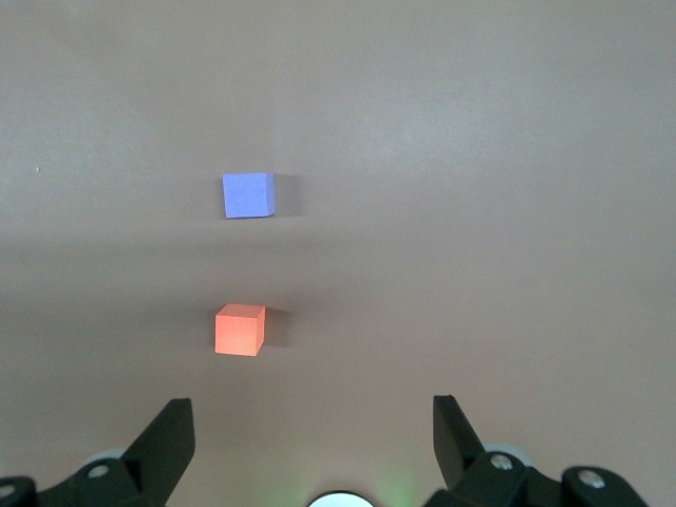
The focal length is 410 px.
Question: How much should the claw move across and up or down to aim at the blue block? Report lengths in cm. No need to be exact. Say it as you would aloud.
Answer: Left by eleven centimetres, then up by ten centimetres.

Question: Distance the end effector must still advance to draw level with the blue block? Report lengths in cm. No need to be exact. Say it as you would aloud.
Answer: Forty-two centimetres.

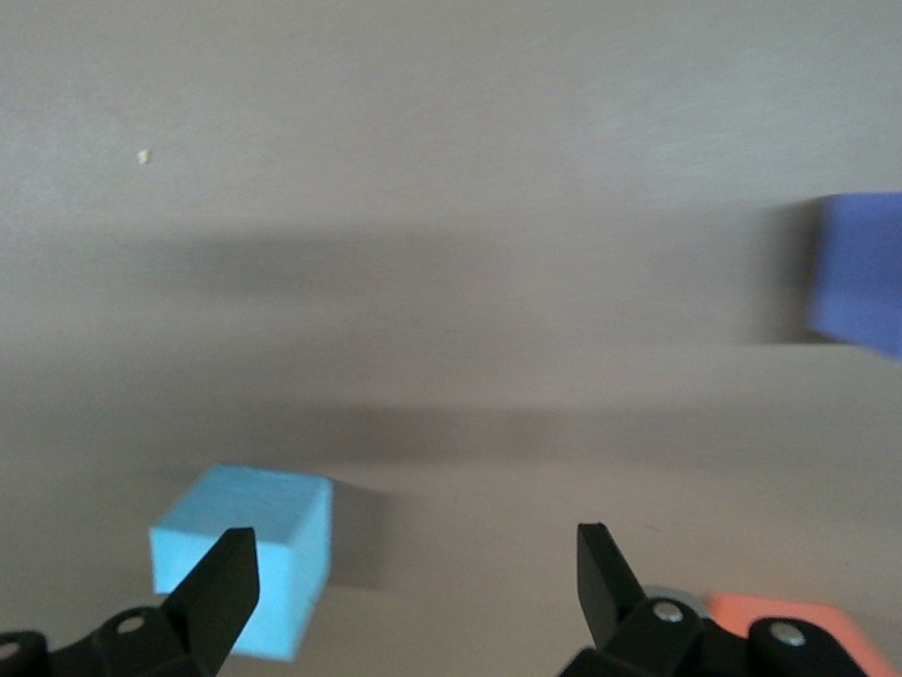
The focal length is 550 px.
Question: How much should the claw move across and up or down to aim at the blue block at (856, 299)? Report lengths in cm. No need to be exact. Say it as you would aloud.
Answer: Right by seventeen centimetres, then up by seven centimetres.

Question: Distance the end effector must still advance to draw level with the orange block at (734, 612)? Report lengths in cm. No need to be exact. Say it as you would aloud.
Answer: Ten centimetres.

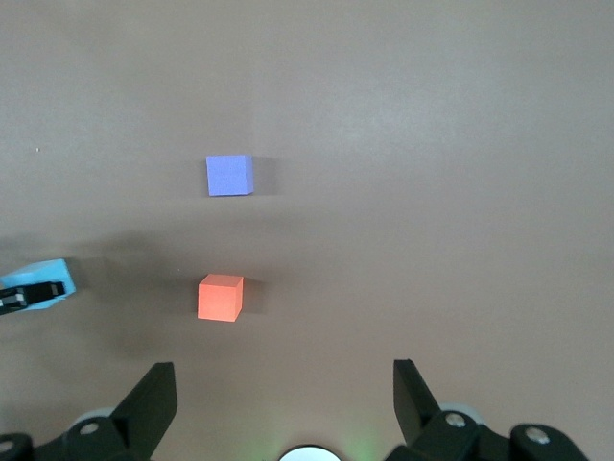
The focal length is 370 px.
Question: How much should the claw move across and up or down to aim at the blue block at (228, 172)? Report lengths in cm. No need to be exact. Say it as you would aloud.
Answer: Left by eleven centimetres, then up by ten centimetres.

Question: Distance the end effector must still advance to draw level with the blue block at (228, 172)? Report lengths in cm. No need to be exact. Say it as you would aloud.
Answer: Forty-two centimetres.

